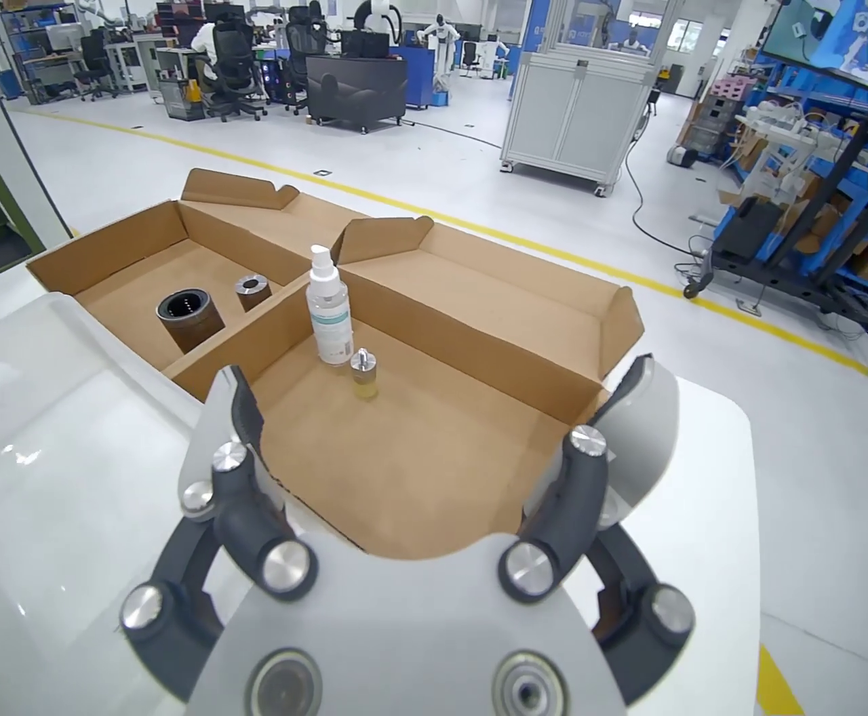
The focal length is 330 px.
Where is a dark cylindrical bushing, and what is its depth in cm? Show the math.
Pixel: (188, 314)
Edges: (168, 330), (212, 300)
Apparent size = √((212 − 168)² + (330 − 300)²) = 53 px
Actual size ≈ 5.0 cm
Depth = focal length × actual size / apparent size = 330 × 5.0 / 53 = 31.1 cm
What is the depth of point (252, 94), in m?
3.79
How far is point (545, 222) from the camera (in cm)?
213.4
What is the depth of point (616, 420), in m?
0.09
